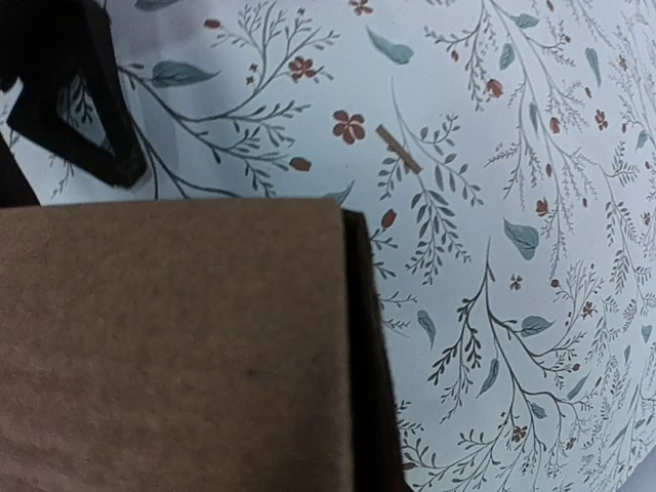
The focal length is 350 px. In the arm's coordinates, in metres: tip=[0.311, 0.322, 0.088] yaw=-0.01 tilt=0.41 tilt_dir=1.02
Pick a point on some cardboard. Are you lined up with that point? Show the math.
Cardboard: pixel (192, 345)
Spot straight below the gripper: (299, 341)
Gap right in the picture: about -0.031 m
Gap up in the picture: about 0.039 m
Picture right, in the arm's axes = (cos(yaw), sin(yaw)) = (cos(-0.01), sin(-0.01)) = (1.000, -0.010)
Picture up, in the arm's axes = (-sin(yaw), cos(yaw)) = (0.010, 1.000)
Move = gap right * picture right + gap up * picture up = -0.031 * (1.000, -0.010) + 0.039 * (0.010, 1.000) = (-0.031, 0.039) m
Goal = tip + move = (0.311, 0.322) + (-0.031, 0.039) = (0.280, 0.361) m
Distance to move = sqrt((-0.031)^2 + 0.039^2) = 0.050 m
Lined up (within 0.02 m)? 0.050 >= 0.02, so no
